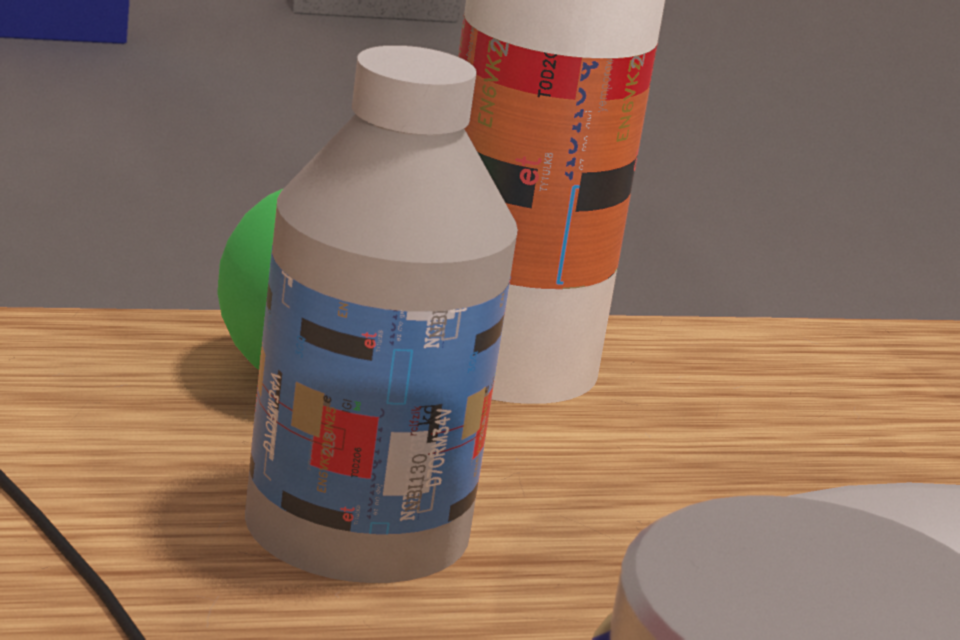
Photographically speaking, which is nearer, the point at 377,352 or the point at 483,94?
the point at 377,352

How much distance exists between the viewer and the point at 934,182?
117.71 inches

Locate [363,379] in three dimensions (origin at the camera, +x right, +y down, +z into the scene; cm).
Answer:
(-2.9, 1.5, 51.8)

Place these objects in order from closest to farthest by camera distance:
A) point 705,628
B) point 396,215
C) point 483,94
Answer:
point 705,628 → point 396,215 → point 483,94

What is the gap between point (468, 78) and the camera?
51.2 centimetres

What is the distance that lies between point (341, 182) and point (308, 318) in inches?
1.40

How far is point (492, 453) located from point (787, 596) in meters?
0.293

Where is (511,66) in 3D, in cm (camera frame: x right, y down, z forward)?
(0.9, -7.5, 61.0)

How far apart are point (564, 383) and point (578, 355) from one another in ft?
0.033

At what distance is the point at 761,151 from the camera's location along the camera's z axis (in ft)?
9.878

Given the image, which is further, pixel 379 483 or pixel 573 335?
pixel 573 335

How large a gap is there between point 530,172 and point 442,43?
8.852ft

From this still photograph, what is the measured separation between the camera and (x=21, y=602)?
512 millimetres

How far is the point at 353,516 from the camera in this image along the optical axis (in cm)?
53.4

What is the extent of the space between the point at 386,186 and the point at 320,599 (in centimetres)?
11.0

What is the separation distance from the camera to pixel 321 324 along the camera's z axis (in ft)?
1.693

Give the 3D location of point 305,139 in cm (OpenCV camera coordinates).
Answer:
(-23.7, -24.5, 279.0)

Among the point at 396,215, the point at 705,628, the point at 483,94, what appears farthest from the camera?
the point at 483,94

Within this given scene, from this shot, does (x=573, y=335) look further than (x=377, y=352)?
Yes

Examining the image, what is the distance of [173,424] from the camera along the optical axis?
60.8cm

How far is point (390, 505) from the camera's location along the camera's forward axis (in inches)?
21.01

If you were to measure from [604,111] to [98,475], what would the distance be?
7.22 inches

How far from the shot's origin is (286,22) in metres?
3.276
